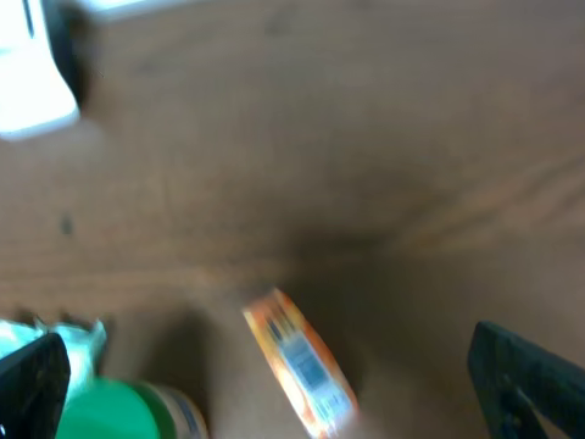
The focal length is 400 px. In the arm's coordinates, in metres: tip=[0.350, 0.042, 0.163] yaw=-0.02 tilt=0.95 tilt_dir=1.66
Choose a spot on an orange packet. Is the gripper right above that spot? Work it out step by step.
Orange packet: at (304, 365)
Where the gripper would land: (296, 401)
Offset right in the picture ≈ 0.005 m
Offset up in the picture ≈ 0.017 m
Picture right, in the arm's axes = (cos(yaw), sin(yaw)) = (cos(-0.02), sin(-0.02)) = (1.000, -0.020)
Picture up, in the arm's axes = (-sin(yaw), cos(yaw)) = (0.020, 1.000)
Move = offset right × picture right + offset up × picture up = 0.005 × (1.000, -0.020) + 0.017 × (0.020, 1.000) = (0.005, 0.017) m
New position = tip + move = (0.350, 0.042) + (0.005, 0.017) = (0.355, 0.059) m
Distance to move = √(0.005² + 0.017²) = 0.018 m
Lined up (within 0.02 m)? 0.018 < 0.02, so yes
